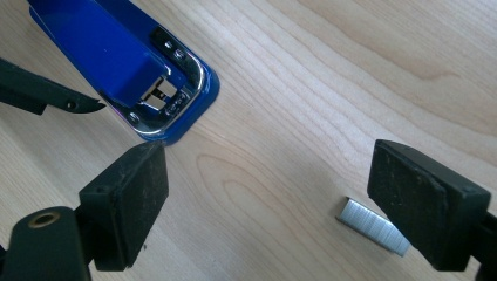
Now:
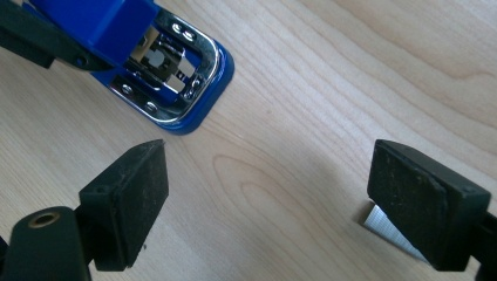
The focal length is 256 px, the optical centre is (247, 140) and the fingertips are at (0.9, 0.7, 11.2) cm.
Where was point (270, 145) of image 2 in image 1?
[250, 145]
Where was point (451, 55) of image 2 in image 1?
[420, 58]
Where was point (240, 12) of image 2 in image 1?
[222, 19]
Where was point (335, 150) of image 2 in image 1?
[312, 148]
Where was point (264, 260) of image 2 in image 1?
[245, 255]
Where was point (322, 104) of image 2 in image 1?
[300, 105]
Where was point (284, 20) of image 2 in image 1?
[263, 26]
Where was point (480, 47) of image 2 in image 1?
[445, 50]
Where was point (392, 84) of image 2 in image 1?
[364, 85]
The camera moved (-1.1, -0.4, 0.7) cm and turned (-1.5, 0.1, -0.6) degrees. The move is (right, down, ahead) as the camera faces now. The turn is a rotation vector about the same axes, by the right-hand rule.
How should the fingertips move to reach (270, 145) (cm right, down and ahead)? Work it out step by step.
Same point in image 1: (250, 145)
Lens distortion: small
Without the rotation = (250, 145) rotated by (1.5, -0.1, 0.6) degrees = (250, 138)
Disparity in x = 250 - 270 = -20 px
Pixels from centre = 250 - 247 = 3 px
Depth = (focal length × move right - pixels from centre × move ahead) / disparity = (256 × (-1.1) - 3 × 0.7) / (-20) = (-281.6 - 2.1) / (-20) = -283.7 / (-20) = 14.2 cm
Right of the camera = (x - centre x) × depth / focal length = (270 - 247) × 14.2 / 256 = 1.3 cm
Down from the camera = (y - centre y) × depth / focal length = (145 - 140) × 14.2 / 256 = 0.3 cm
Offset = (right, down, depth) - fingertips = (1.3, 0.3, 14.2) - (0.9, 0.7, 11.2) = (0.4, -0.4, 3.0) cm
Is that point where the fingertips would close? no
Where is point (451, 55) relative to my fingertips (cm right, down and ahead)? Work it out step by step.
Same point in image 1: (420, 58)
Lens distortion: small
Without the rotation = (420, 58) rotated by (1.5, -0.1, 0.6) degrees = (422, 52)
Disparity in x = 422 - 451 = -29 px
Pixels from centre = 422 - 247 = 175 px
Depth = (focal length × move right - pixels from centre × move ahead) / disparity = (256 × (-1.1) - 175 × 0.7) / (-29) = (-281.6 - 122.5) / (-29) = -404.1 / (-29) = 13.9 cm
Right of the camera = (x - centre x) × depth / focal length = (451 - 247) × 13.9 / 256 = 11.1 cm
Down from the camera = (y - centre y) × depth / focal length = (55 - 140) × 13.9 / 256 = -4.6 cm
Offset = (right, down, depth) - fingertips = (11.1, -4.6, 13.9) - (0.9, 0.7, 11.2) = (10.2, -5.3, 2.7) cm
Is that point where the fingertips would close? no
